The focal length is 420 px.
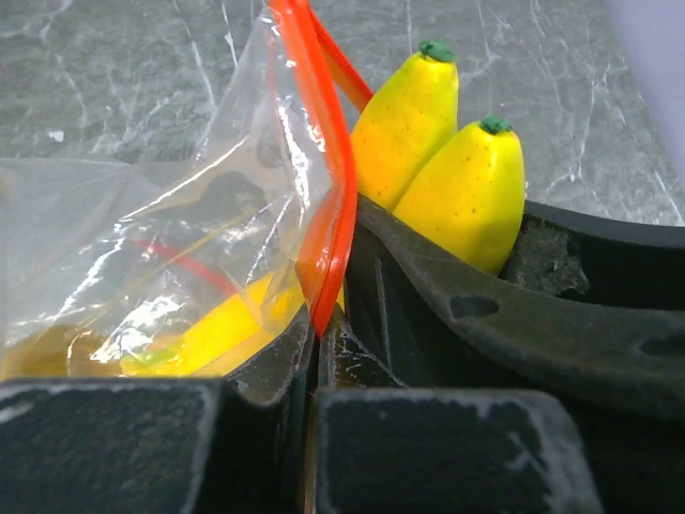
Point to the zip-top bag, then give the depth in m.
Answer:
[151,237], 0.380 m

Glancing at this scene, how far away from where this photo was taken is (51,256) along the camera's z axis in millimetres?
369

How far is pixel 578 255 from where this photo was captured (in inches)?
4.19

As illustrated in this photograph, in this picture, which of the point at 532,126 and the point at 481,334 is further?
the point at 532,126

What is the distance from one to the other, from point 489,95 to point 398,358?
53.3cm

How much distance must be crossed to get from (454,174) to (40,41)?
0.482 m

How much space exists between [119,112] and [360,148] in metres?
0.372

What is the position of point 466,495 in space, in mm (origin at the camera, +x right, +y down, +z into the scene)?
(9, 16, 29)

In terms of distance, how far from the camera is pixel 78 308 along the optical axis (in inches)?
14.16

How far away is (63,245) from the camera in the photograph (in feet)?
1.223

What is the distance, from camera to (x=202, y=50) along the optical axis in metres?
0.452

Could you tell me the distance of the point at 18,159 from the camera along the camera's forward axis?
373 millimetres

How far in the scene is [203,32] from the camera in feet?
1.505

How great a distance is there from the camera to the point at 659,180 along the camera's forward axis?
0.594 metres

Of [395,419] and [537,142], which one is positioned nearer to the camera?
[395,419]

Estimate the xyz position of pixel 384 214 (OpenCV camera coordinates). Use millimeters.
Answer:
(12, -12, 116)

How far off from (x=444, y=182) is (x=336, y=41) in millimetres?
468

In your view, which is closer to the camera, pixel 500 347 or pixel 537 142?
pixel 500 347

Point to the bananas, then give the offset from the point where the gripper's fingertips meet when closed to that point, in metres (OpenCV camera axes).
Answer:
[450,161], offset (0.027, -0.044, -0.042)
